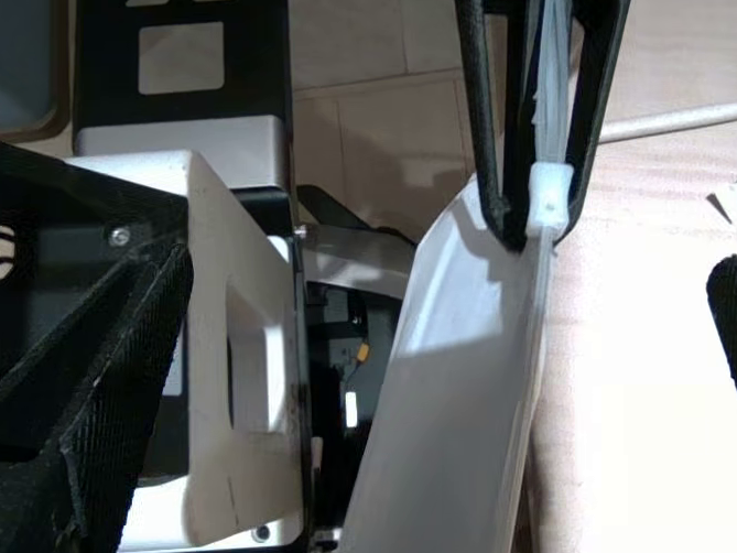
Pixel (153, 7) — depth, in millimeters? Roughly 528 mm from the viewpoint.
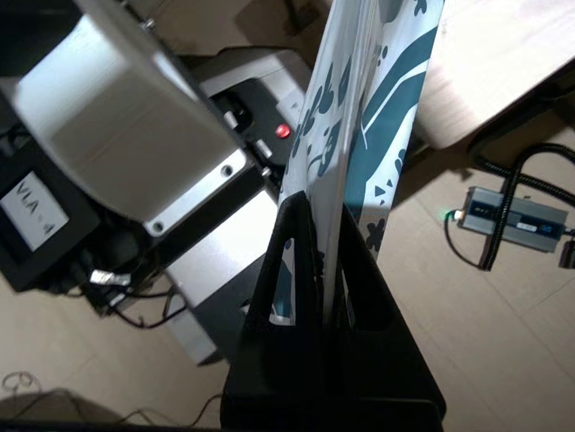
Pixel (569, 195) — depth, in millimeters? Roughly 968 mm from the viewpoint.
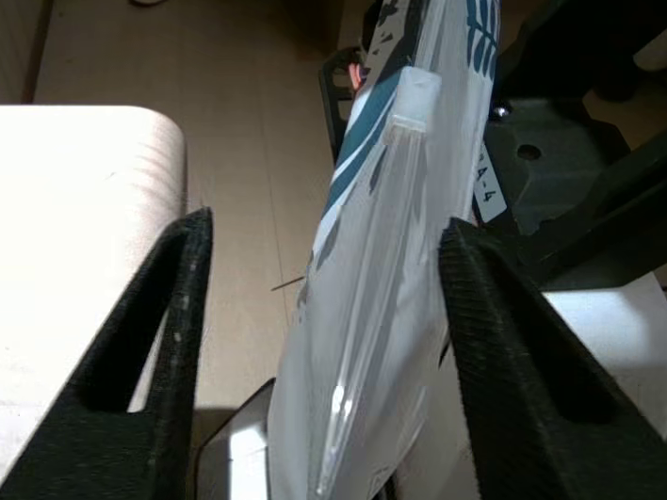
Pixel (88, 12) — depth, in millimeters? Roughly 1697 mm from the viewpoint.
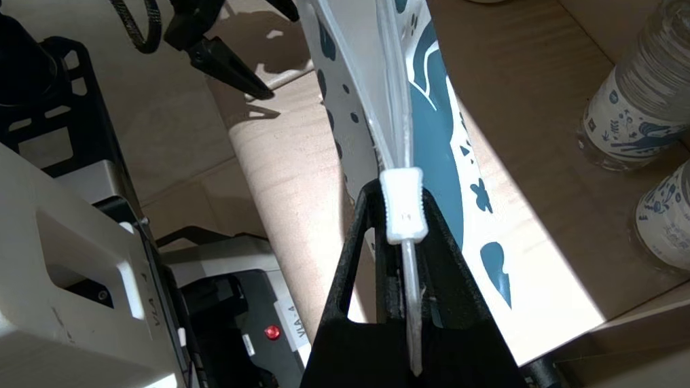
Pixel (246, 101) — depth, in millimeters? Roughly 426 mm from the viewpoint.
